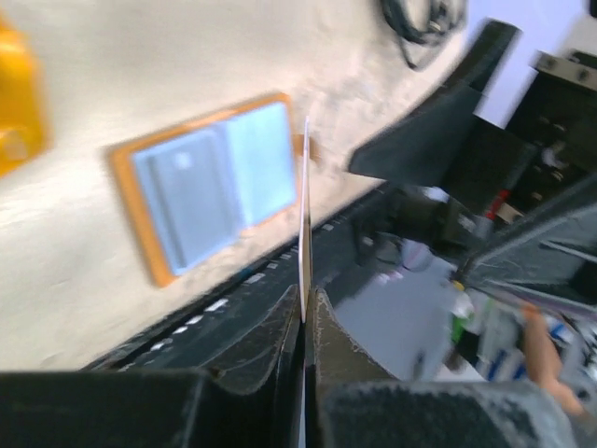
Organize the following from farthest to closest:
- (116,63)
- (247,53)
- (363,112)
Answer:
1. (363,112)
2. (247,53)
3. (116,63)

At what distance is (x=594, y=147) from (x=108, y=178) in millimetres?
266

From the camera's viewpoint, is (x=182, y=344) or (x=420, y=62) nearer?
(x=182, y=344)

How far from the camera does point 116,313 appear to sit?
0.914ft

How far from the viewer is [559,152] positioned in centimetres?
19.2

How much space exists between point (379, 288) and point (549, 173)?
40.0 centimetres

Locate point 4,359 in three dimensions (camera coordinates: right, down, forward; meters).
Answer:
(-0.163, 0.076, 0.233)

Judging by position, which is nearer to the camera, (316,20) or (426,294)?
(316,20)

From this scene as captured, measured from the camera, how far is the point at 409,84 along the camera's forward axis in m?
0.52

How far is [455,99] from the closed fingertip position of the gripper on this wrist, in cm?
14.3

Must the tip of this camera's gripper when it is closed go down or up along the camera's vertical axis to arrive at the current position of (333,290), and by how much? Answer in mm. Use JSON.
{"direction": "down", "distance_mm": 55}

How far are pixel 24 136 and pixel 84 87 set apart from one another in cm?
6.5

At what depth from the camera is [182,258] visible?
299 mm

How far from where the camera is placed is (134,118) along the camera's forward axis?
255mm

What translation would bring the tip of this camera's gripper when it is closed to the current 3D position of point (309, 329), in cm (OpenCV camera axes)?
(-0.1, 0.1, -4.7)

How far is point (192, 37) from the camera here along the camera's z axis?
0.893 ft

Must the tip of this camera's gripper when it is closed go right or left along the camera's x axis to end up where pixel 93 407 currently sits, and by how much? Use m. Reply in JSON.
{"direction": "left", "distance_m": 0.019}

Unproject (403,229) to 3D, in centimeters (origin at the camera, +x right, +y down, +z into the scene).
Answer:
(14.0, 0.7, 52.5)

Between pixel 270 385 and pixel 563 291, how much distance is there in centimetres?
16.4

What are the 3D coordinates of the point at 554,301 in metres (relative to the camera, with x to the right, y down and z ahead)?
(0.114, 0.034, 0.168)

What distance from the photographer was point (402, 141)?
0.712 feet

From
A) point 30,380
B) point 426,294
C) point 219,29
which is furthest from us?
point 426,294

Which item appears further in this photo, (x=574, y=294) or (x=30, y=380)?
(x=574, y=294)

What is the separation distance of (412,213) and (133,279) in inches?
13.96

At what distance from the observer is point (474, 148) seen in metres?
0.23

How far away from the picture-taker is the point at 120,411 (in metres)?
0.03

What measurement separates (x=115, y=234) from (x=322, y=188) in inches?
8.70
